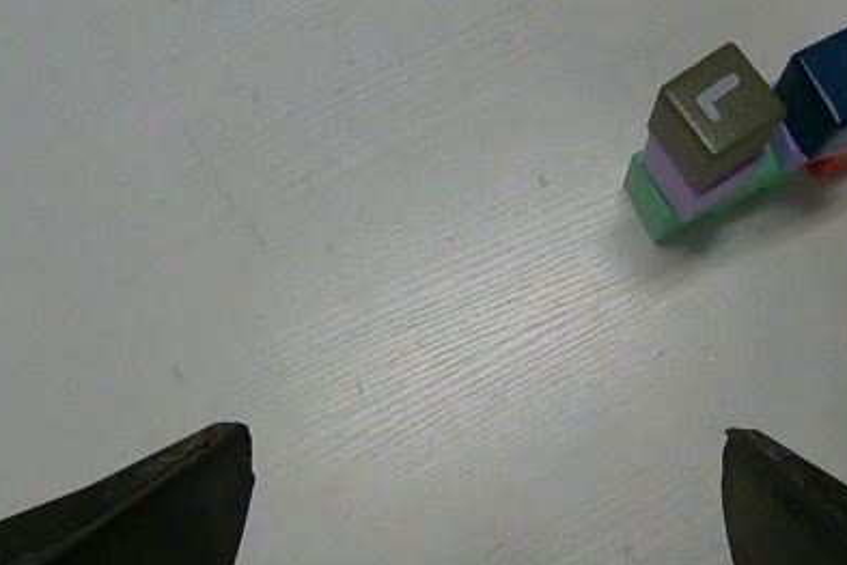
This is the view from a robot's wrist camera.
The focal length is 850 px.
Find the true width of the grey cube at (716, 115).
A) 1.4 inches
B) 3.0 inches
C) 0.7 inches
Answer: A
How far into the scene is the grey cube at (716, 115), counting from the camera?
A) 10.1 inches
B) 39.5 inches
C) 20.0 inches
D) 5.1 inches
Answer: A
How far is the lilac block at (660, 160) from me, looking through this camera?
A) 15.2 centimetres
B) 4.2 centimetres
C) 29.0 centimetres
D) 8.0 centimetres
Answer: C
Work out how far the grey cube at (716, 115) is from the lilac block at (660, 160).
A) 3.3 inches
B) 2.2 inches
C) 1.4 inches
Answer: C
